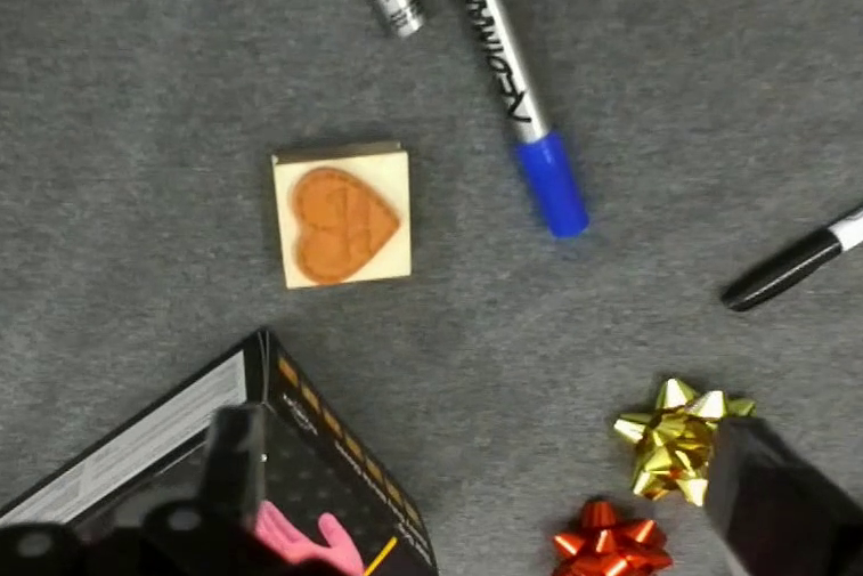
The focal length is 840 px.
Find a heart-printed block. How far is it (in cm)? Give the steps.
Position in the image: (344, 213)
Edge pixels: (294, 187), (368, 261)
Apparent size = √((368 − 294)² + (261 − 187)²) = 105 px
Real size ≈ 4.2 cm
Depth = focal length × real size / apparent size = 840 × 4.2 / 105 = 33.6 cm
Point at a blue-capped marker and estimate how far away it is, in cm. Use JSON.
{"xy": [543, 156], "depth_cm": 33.0}
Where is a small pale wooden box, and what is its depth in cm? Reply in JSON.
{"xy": [375, 162], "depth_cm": 32.3}
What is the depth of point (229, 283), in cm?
35.5
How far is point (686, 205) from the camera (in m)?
0.367
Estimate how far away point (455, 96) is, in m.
0.329
